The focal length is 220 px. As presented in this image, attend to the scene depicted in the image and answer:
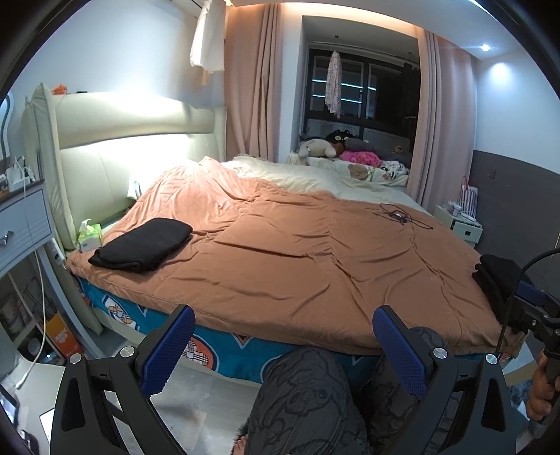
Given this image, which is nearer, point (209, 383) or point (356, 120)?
point (209, 383)

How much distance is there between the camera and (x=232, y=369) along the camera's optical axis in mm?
460

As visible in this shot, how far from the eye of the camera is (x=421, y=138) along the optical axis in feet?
4.592

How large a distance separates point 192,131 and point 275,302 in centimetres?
146.5

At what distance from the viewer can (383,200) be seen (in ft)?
4.389

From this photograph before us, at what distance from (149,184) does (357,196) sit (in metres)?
1.235

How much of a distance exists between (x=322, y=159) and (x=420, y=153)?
906 mm

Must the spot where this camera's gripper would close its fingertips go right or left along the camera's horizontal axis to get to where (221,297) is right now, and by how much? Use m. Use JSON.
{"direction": "left", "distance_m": 0.125}

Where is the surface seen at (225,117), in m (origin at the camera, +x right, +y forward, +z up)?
(-0.494, 1.660, 1.126)

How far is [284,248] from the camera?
2.157 feet

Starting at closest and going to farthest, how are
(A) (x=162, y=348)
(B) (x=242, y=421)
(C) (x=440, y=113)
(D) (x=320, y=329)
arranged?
1. (A) (x=162, y=348)
2. (D) (x=320, y=329)
3. (B) (x=242, y=421)
4. (C) (x=440, y=113)

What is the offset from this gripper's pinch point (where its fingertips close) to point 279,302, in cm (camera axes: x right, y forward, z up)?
(-0.2, 30.7, -9.1)

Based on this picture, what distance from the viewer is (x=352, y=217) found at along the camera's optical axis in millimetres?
960

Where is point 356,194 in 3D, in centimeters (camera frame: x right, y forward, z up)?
(52.4, 139.9, 33.3)

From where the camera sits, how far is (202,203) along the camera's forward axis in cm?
90.8

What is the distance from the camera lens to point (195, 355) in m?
0.462

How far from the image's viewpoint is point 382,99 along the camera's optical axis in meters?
2.031

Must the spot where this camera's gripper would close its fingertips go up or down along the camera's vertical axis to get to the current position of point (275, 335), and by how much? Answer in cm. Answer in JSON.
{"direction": "down", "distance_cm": 14.8}

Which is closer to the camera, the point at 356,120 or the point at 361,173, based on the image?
the point at 361,173

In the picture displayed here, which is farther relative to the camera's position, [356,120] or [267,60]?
[356,120]

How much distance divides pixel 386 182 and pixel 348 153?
49.3 cm

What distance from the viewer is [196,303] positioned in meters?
0.407

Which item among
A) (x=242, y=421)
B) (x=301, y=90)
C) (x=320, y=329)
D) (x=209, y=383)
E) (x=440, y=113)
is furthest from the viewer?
(x=301, y=90)

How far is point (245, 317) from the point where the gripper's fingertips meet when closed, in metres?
0.295

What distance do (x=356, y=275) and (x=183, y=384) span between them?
66.8cm

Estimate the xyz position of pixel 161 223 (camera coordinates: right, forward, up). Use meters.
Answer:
(-0.410, 0.655, 0.065)

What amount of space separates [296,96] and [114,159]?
1615 mm
